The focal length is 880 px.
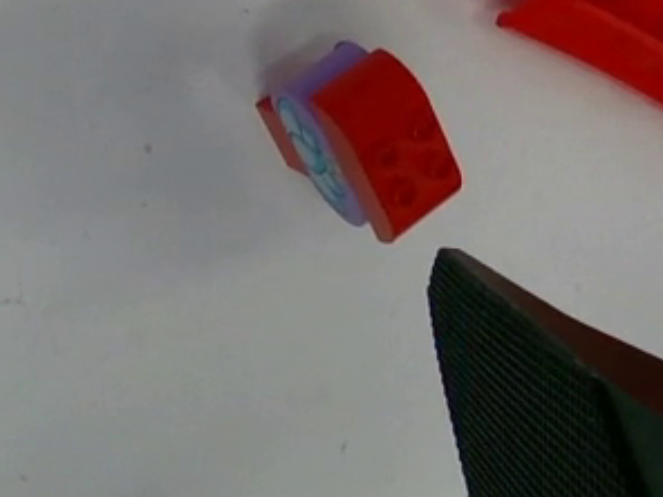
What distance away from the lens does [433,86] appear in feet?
1.264

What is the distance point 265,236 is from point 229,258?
0.018 metres

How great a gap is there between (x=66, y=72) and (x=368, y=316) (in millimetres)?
180

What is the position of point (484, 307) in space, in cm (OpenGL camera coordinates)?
(2.1, -0.8, -12.8)

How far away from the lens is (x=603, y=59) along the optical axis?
0.386 meters

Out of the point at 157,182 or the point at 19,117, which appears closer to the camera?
the point at 19,117

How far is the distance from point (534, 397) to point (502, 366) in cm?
1.1

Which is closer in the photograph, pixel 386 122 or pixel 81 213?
pixel 386 122

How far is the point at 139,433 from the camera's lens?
0.371 metres

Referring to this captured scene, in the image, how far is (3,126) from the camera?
11.77 inches

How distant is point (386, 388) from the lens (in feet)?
1.408

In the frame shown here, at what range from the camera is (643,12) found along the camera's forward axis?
1.395ft

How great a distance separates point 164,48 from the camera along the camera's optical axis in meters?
0.319

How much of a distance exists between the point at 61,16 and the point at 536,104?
0.225m

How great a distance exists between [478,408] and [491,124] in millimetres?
292

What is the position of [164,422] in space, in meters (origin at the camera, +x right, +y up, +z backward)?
(-0.071, -0.073, -0.375)

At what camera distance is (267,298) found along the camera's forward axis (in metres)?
0.379

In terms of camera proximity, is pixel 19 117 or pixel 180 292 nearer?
pixel 19 117

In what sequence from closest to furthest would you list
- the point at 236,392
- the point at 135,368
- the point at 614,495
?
the point at 614,495, the point at 135,368, the point at 236,392

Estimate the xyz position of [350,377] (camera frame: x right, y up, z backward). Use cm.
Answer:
(0.8, -5.8, -41.6)

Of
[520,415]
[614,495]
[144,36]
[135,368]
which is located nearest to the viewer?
[614,495]

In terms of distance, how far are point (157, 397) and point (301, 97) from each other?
149 mm

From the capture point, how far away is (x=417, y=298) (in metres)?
0.421
